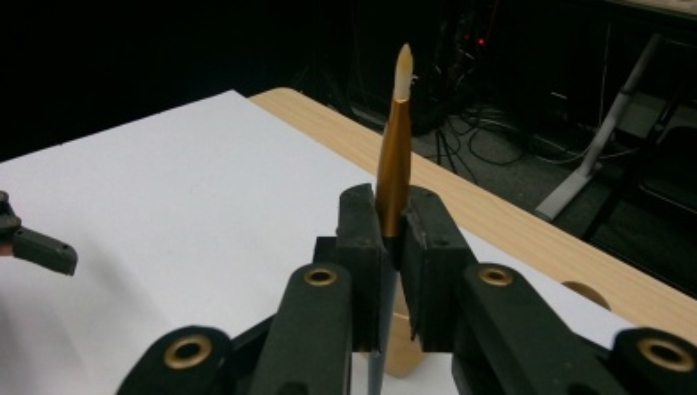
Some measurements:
(1) Find the difference in distance from the camera, pixel [342, 72] versus the slim brush located at [395, 159].
Solution: 1504 millimeters
(2) Find the difference in distance from the camera, pixel [216, 143] versus pixel [397, 173].
Solution: 407 millimeters
(3) Find the difference in distance from the camera, pixel [47, 278] versus pixel [297, 285].
Solution: 265 millimeters
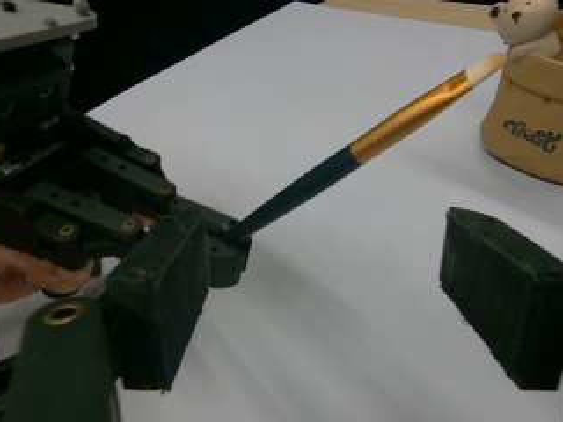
(4) Find the difference in distance from the camera, pixel [20, 241] versus the brush located at [359, 148].
Solution: 44 millimeters
(5) Find the difference in distance from the camera, pixel [138, 139] versus pixel [312, 136].
Solution: 70 millimeters
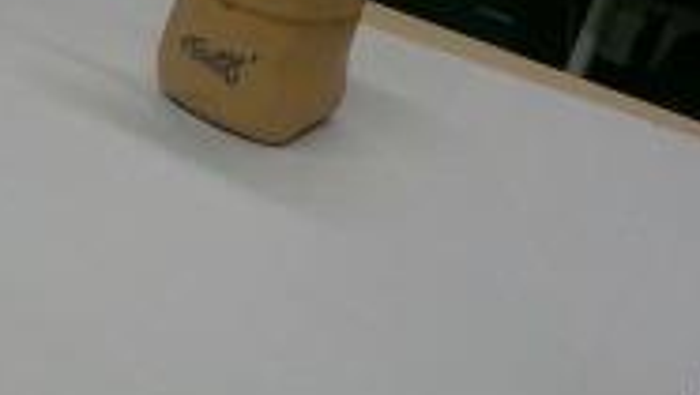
(6) Find the difference in distance from the camera, pixel [592, 242] versus pixel [434, 363].
Solution: 82 millimeters
